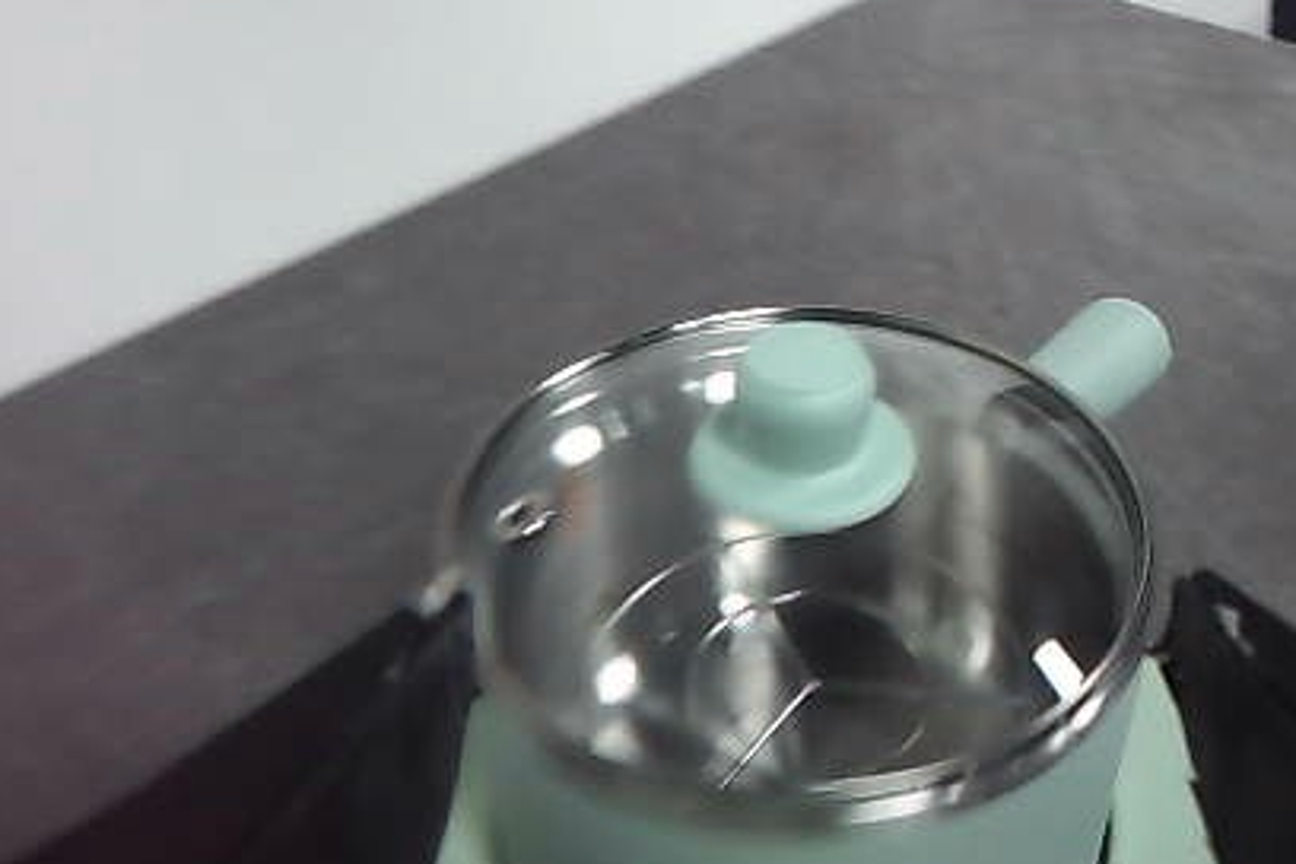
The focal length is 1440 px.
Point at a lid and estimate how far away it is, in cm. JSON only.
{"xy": [732, 506], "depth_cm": 31.3}
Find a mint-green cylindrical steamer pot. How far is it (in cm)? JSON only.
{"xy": [713, 792], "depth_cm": 26.7}
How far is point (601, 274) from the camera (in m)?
0.68
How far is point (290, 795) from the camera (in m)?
0.09
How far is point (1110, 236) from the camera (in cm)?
71.4
